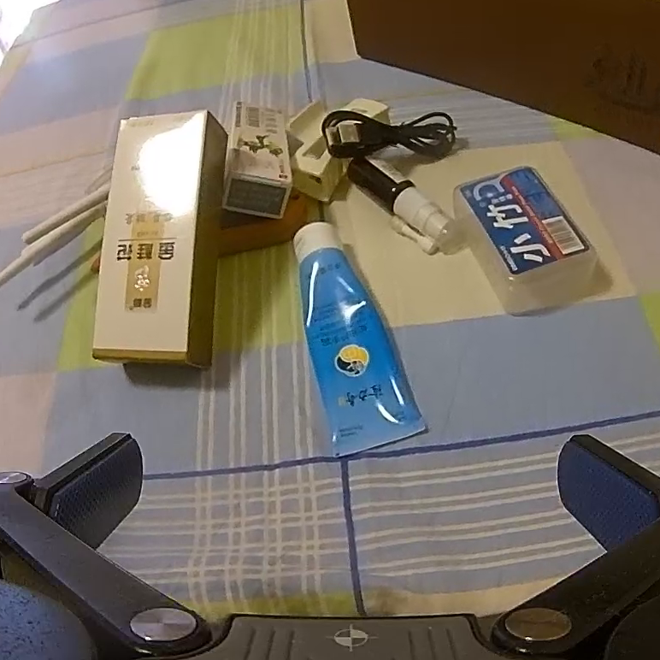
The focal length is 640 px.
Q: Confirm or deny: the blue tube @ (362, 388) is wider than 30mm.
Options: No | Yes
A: Yes
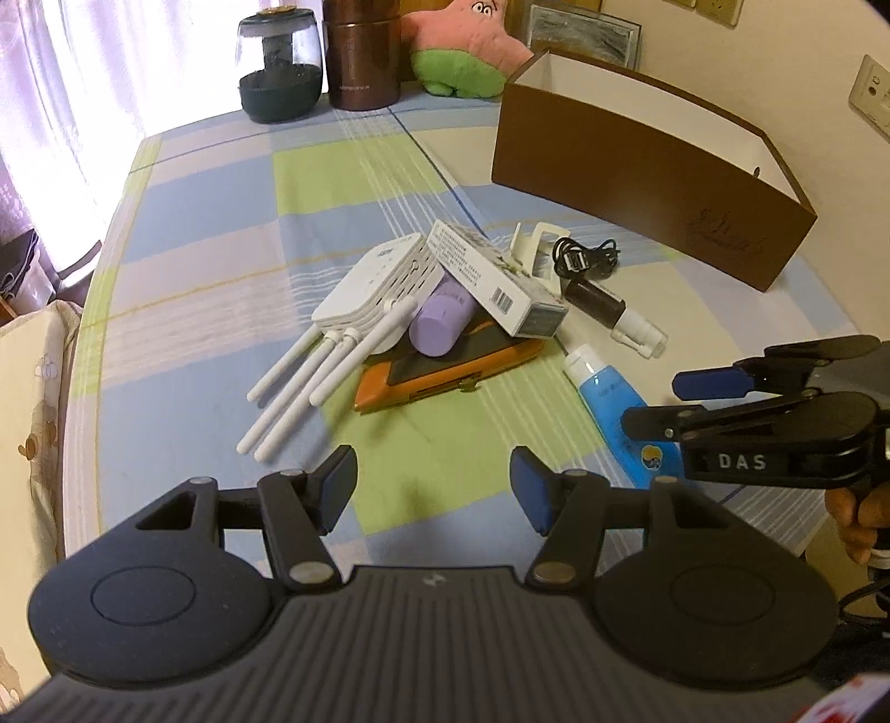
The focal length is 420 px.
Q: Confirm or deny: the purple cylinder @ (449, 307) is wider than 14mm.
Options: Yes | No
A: Yes
